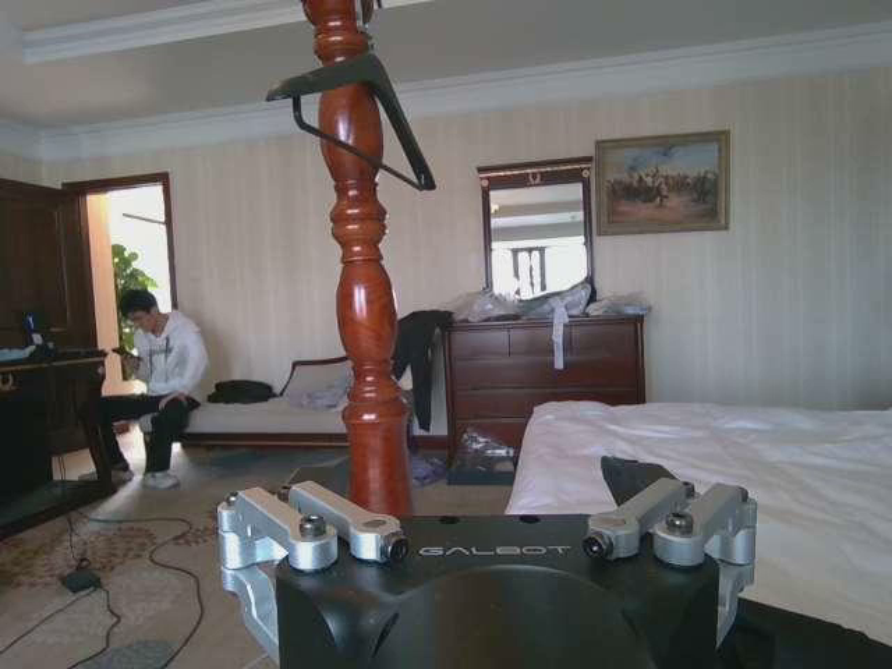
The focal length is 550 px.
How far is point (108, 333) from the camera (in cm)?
456.4
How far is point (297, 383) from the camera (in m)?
3.902
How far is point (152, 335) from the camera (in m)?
3.428
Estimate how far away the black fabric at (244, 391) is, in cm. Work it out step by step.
Actual size: about 41.3 cm
Edge pixels: (213, 391), (272, 391)
Size in the image = 272 - 213 = 59 px
Depth = focal length * actual size / size in the image = 550 * 41.3 / 59 = 385.0 cm
